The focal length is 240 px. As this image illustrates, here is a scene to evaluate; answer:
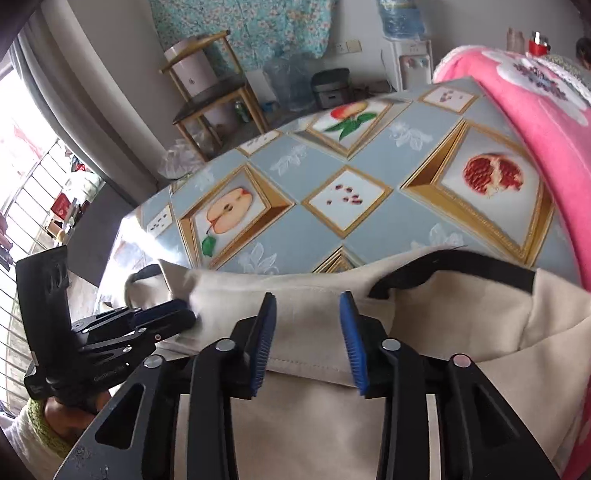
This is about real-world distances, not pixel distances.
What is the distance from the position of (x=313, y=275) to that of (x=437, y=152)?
174 millimetres

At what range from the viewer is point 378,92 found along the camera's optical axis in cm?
124.8

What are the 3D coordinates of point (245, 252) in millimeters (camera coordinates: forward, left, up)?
(233, 49, -12)

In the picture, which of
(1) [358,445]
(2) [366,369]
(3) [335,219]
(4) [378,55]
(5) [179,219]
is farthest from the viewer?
(4) [378,55]

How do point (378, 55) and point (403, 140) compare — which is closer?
point (403, 140)

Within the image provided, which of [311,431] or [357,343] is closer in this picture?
[357,343]

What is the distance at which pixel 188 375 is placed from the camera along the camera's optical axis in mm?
67

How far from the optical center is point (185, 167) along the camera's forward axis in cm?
136.0

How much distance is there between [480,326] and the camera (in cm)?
10.5

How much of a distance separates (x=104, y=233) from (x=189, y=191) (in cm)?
121.3

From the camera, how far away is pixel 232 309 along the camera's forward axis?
164mm

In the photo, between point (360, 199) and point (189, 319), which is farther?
point (360, 199)

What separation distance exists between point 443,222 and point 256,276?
0.155m

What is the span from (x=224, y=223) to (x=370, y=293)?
19.6cm

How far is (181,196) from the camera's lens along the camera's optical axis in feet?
1.150

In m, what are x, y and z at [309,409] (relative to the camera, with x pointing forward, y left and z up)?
(0.118, -0.007, -0.103)

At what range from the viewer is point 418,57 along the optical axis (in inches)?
38.08

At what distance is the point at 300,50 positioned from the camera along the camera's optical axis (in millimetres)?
1197

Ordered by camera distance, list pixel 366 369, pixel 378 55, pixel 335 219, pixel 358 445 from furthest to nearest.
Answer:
1. pixel 378 55
2. pixel 335 219
3. pixel 358 445
4. pixel 366 369

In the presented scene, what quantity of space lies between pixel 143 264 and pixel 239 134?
143.4 centimetres

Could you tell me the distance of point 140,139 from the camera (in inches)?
48.59

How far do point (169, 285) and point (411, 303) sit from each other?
203 mm

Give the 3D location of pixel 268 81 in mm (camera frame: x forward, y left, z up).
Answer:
(1306, 185, 1032)
